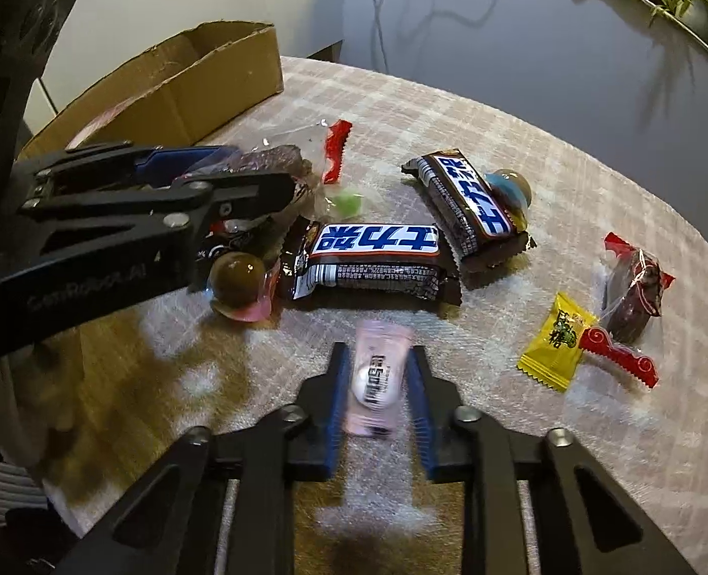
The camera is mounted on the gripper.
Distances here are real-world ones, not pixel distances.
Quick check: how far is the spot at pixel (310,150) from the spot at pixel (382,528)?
16.8 cm
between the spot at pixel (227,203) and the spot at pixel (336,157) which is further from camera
the spot at pixel (336,157)
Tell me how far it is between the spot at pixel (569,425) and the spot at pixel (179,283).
15.7 cm
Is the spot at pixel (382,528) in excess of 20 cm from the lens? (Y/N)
N
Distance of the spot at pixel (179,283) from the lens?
6.9 cm
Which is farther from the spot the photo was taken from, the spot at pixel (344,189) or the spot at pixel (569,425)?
the spot at pixel (344,189)
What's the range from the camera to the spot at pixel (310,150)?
14.0 cm
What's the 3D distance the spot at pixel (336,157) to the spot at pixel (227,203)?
6.5 cm
